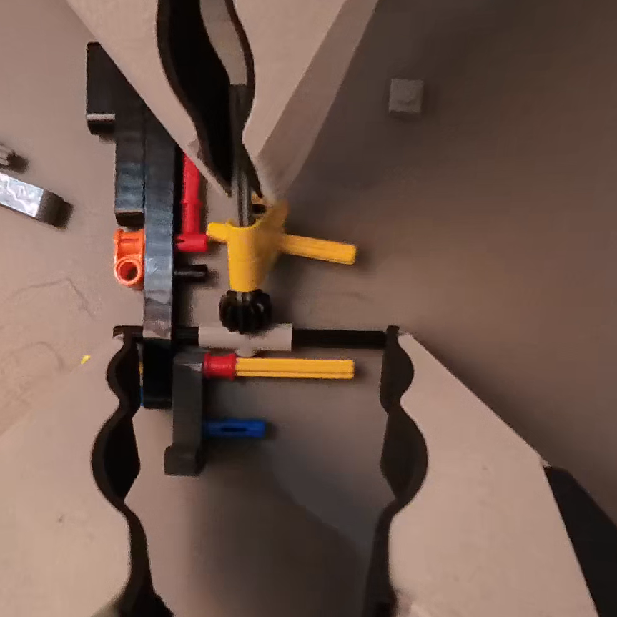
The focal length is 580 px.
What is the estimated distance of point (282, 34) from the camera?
95 millimetres

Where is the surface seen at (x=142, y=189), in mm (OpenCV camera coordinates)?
(-43, -29, 152)

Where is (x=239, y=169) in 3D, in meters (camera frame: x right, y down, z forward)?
(-0.015, -0.028, 0.126)

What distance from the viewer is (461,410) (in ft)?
0.342

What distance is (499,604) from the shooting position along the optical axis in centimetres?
6.7

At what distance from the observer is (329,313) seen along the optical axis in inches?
6.18

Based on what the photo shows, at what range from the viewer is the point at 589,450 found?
0.508 feet

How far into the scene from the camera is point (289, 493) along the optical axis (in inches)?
5.91

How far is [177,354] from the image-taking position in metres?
0.149

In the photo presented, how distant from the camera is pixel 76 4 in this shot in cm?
9.9

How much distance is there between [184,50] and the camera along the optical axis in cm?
10.7
